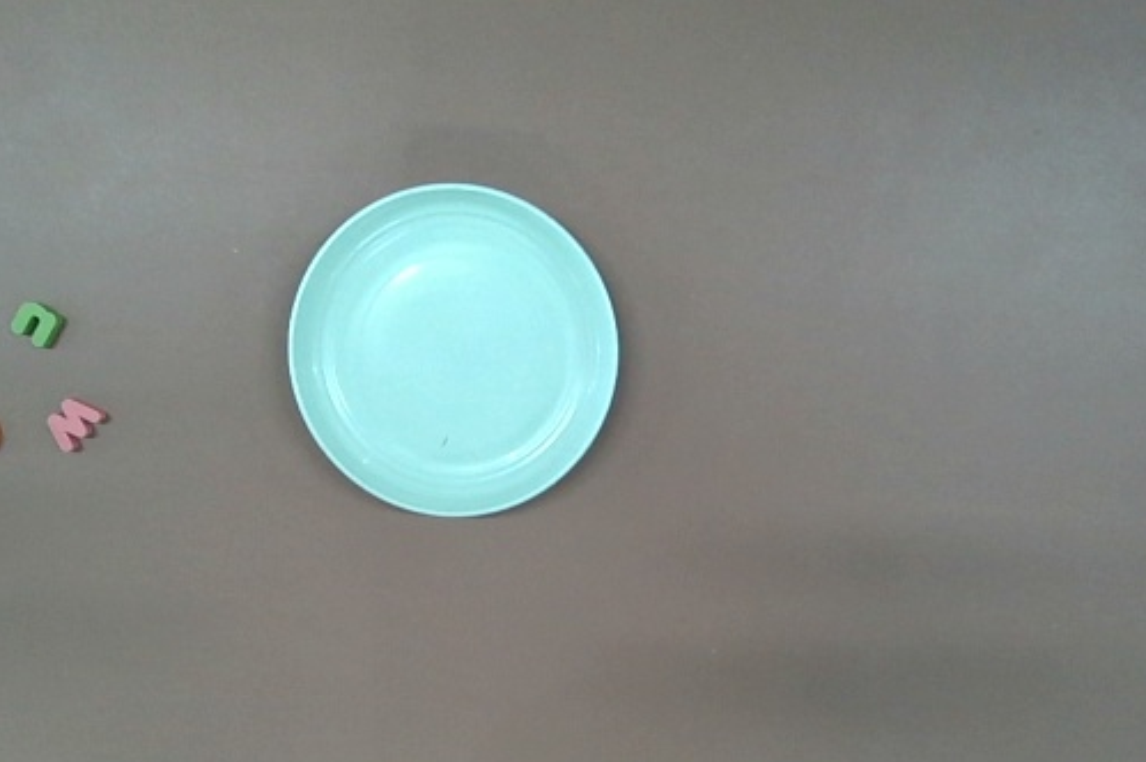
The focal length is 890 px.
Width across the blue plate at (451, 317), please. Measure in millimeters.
197 millimeters

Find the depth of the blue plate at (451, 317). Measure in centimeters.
55.0 centimeters

